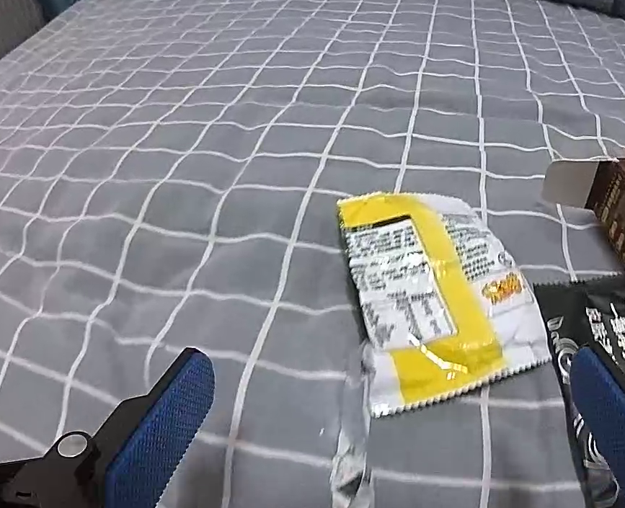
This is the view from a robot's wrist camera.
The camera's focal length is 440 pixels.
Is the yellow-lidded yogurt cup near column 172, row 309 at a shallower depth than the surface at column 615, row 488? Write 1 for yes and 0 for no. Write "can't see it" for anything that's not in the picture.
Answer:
can't see it
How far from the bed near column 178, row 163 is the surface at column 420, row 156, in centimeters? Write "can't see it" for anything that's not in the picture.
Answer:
16.0
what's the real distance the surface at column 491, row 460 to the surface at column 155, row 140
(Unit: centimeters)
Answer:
29.9
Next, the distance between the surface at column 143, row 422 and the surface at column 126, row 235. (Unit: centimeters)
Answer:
18.3
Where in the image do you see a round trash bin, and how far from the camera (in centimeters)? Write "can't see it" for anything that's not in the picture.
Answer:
can't see it
